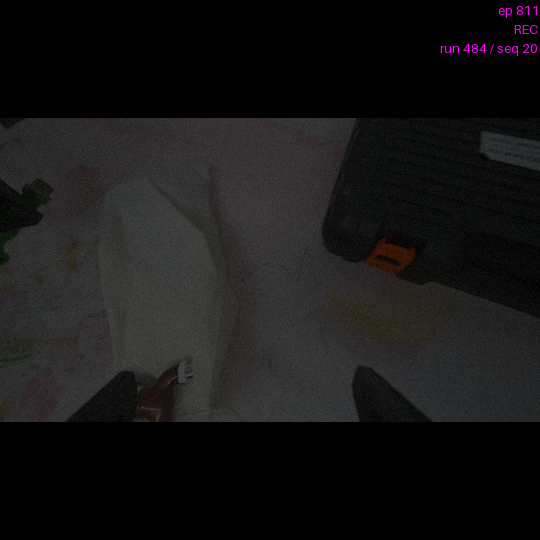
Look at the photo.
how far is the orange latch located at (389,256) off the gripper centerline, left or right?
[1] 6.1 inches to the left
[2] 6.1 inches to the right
[2]
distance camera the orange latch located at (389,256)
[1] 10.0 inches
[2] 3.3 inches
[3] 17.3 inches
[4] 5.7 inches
[1]
